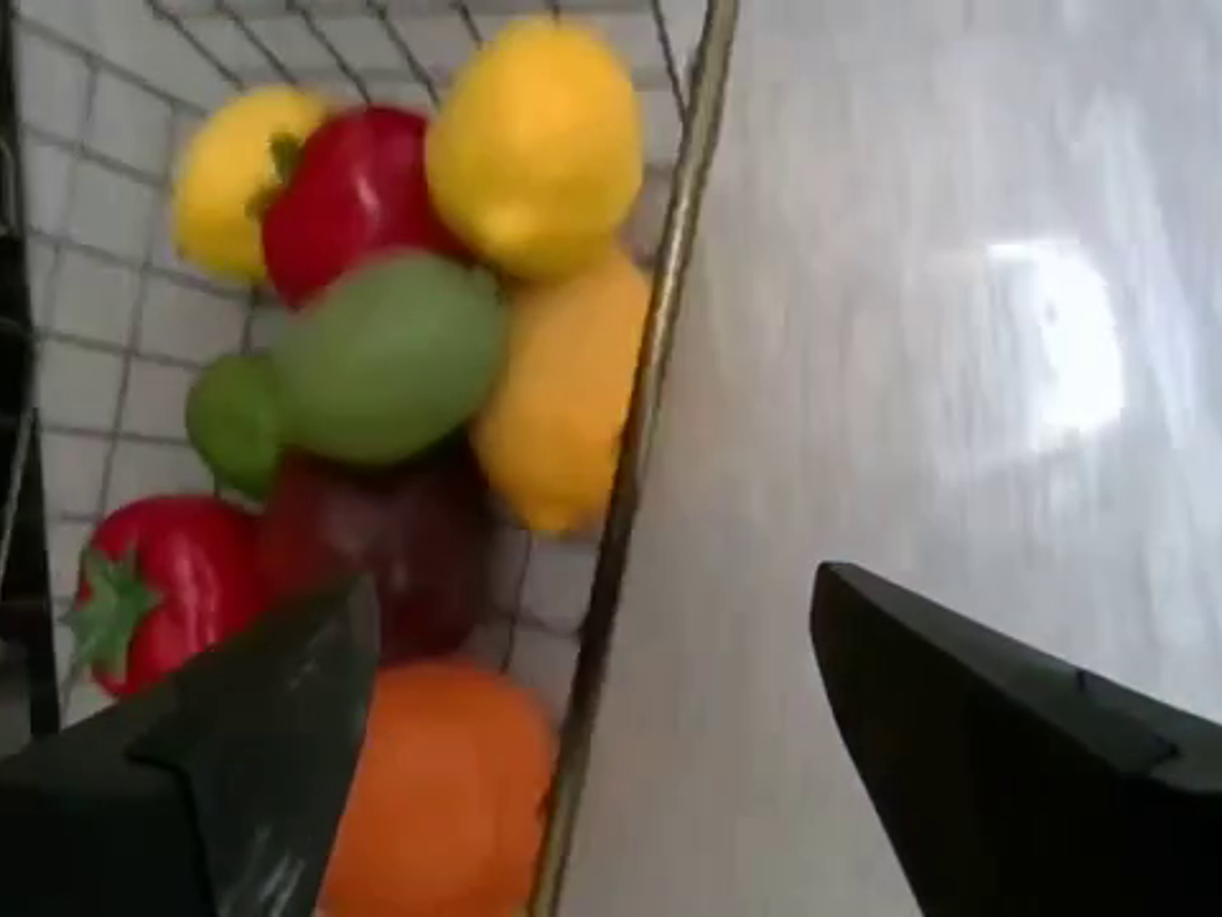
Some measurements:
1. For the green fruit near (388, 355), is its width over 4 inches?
No.
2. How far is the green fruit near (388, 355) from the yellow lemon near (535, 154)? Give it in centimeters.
5.5 centimeters.
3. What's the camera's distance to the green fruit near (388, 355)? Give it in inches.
7.2 inches.
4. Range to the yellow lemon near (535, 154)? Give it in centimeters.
18.2 centimeters.
